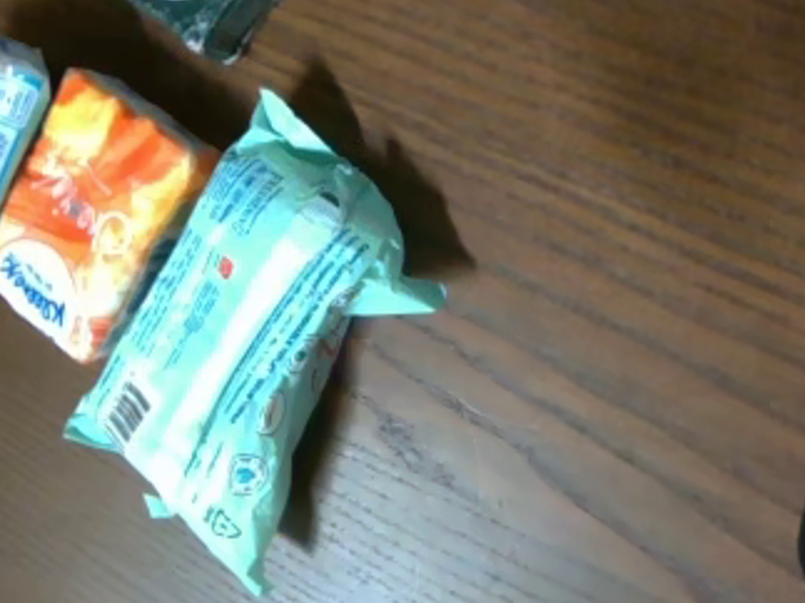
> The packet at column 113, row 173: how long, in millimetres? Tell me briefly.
75 millimetres.
